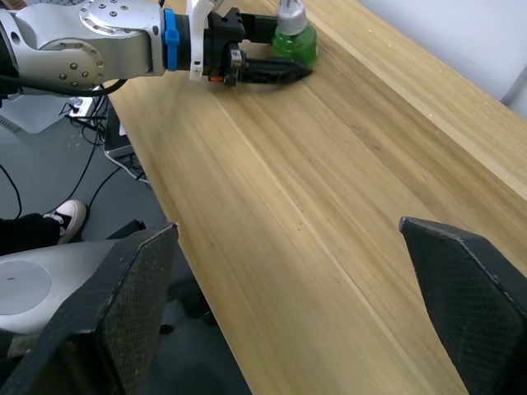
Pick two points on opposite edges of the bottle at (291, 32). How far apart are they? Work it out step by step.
Physical span ≈ 4.2 cm
Edge pixels: (275, 32), (316, 32)
Span in the image = 316 - 275 = 41 px
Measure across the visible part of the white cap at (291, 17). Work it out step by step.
Physical span ≈ 2.8 cm
Edge pixels: (277, 17), (306, 17)
Span in the image = 306 - 277 = 29 px
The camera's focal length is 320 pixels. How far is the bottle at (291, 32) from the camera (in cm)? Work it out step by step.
Depth = focal length · physical span / span in the image = 320 · 4.2 / 41 = 32.8 cm
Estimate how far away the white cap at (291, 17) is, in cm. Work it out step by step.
Depth = focal length · physical span / span in the image = 320 · 2.8 / 29 = 30.9 cm
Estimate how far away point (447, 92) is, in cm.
29.9
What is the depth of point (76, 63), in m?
0.26
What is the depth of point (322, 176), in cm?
28.8
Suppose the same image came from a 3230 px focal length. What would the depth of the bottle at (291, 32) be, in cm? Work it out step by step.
Depth = focal length · physical span / span in the image = 3230 · 4.2 / 41 = 330.9 cm
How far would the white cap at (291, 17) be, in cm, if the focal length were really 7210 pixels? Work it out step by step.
Depth = focal length · physical span / span in the image = 7210 · 2.8 / 29 = 696.1 cm
